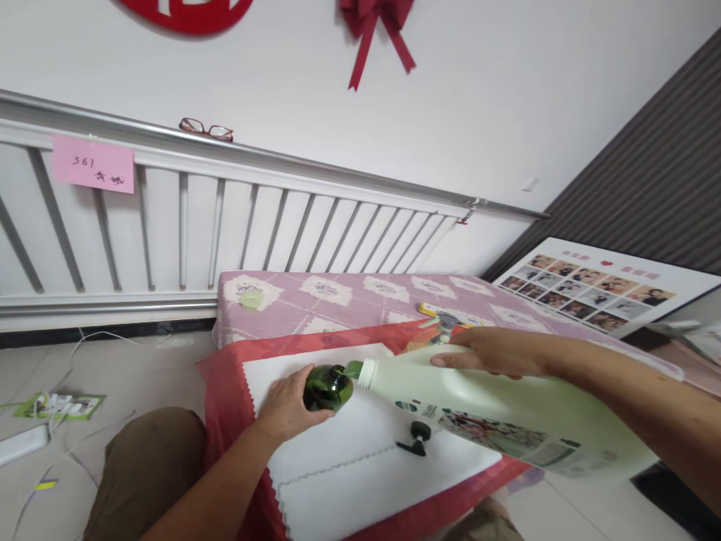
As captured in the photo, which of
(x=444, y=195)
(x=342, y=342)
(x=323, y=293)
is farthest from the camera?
(x=444, y=195)

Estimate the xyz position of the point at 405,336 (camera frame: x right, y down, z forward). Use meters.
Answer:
(0.121, 0.264, 0.772)

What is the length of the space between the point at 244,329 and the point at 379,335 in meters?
0.39

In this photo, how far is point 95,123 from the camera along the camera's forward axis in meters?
0.36

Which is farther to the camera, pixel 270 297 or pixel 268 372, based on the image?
pixel 270 297

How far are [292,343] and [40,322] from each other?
980mm

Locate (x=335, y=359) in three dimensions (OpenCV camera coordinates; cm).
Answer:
(-6.1, 27.2, 54.6)

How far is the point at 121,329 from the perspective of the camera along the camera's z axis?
763 mm

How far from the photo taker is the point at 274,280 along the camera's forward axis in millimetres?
829

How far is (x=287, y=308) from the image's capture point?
27.06 inches

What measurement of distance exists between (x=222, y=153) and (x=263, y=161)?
0.12 meters

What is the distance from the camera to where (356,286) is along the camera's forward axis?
1009 millimetres

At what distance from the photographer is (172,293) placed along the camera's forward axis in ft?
2.42

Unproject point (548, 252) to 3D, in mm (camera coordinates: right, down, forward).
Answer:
(1031, -138, 1732)

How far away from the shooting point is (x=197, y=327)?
1013mm

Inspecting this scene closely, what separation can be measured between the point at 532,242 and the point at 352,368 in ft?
5.89

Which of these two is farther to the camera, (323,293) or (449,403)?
(323,293)

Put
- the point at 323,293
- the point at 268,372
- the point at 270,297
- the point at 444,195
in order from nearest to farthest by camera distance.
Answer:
the point at 268,372 → the point at 270,297 → the point at 323,293 → the point at 444,195

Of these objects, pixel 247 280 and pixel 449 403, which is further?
pixel 247 280

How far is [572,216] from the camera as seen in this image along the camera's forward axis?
169.4 cm

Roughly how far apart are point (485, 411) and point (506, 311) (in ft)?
3.42

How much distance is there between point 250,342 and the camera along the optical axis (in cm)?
51.2

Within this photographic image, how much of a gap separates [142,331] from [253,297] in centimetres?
71.0
